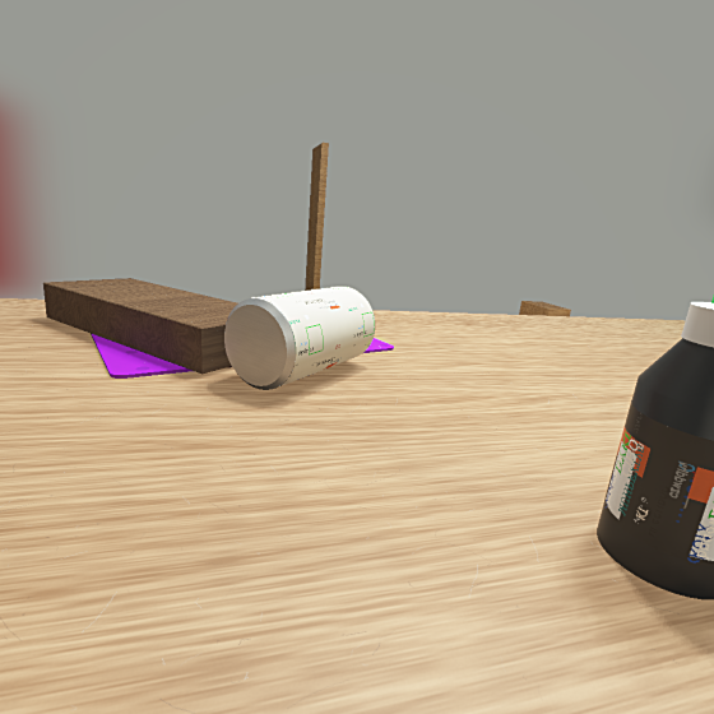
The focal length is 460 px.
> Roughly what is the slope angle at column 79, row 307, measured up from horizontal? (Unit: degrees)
90 deg
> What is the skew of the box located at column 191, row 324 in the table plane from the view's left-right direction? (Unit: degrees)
33 deg
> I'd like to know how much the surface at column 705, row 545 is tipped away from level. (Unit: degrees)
90 deg
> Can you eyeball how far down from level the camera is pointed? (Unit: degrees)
16 deg
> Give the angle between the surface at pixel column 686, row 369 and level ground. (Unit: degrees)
60 deg
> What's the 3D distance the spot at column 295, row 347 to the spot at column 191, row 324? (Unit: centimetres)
9.6cm
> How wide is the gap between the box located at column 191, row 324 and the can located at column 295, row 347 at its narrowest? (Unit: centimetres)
1.3cm
